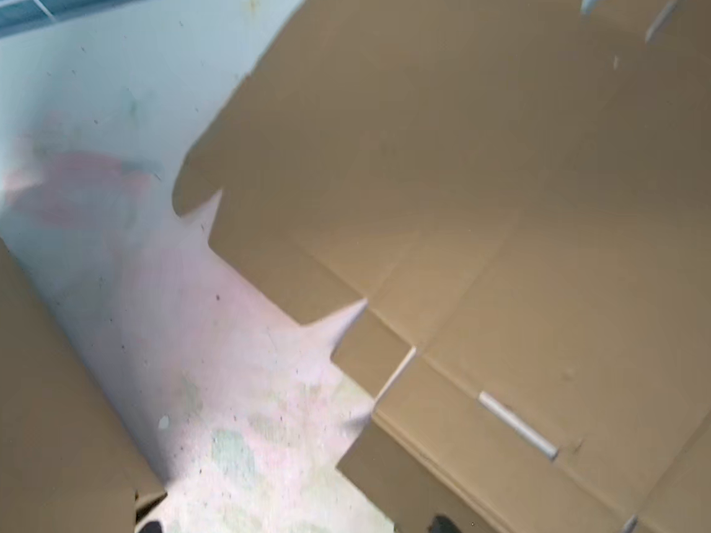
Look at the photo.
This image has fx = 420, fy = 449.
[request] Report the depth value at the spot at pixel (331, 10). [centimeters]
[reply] 40.0
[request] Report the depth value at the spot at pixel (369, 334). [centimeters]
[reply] 32.2
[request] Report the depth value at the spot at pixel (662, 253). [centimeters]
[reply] 32.4
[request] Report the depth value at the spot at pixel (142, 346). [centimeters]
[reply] 33.6
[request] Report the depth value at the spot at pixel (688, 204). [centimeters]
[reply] 33.2
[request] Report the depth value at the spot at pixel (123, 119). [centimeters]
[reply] 39.8
